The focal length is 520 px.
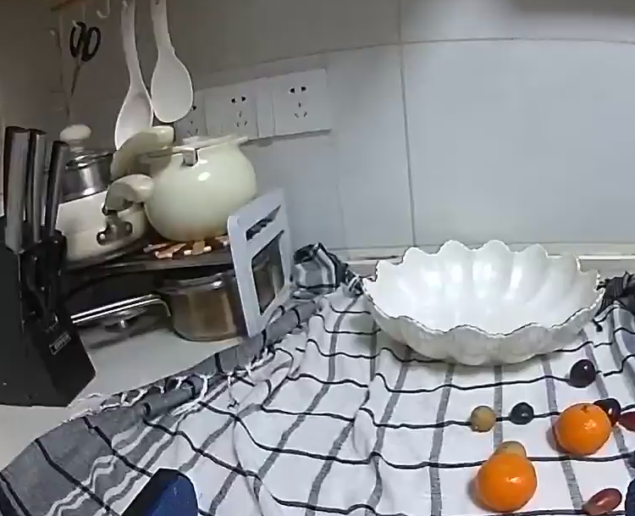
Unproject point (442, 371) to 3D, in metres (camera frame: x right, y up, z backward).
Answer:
(0.130, -0.119, -0.525)

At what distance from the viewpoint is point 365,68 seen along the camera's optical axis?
2.284 ft

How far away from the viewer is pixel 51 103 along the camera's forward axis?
746 millimetres

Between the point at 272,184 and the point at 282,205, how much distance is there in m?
0.055

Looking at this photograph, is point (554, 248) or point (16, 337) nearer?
point (16, 337)

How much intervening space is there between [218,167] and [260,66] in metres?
0.185

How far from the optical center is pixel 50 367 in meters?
0.566

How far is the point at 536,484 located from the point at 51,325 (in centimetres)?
55.9

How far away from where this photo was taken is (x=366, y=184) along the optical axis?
0.751 metres

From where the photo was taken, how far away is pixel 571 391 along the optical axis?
0.450 metres

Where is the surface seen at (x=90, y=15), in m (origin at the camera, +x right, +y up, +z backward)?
(-0.352, 0.366, -0.670)

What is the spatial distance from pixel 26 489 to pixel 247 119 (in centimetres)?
57.2

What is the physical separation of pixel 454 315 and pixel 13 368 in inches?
22.44

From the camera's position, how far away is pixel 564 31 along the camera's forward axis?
23.69 inches

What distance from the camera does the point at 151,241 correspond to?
2.329 feet

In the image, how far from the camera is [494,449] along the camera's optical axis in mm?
395

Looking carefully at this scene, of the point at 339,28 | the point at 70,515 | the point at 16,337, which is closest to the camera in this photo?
the point at 70,515

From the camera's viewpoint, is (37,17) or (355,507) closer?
(355,507)

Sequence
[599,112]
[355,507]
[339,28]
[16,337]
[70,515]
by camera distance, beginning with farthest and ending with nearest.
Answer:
[339,28] > [599,112] > [16,337] > [70,515] > [355,507]

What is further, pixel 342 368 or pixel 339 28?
pixel 339 28

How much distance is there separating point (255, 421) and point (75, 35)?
24.40 inches

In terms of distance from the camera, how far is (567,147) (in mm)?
651

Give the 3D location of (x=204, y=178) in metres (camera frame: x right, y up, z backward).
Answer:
(-0.145, 0.102, -0.648)
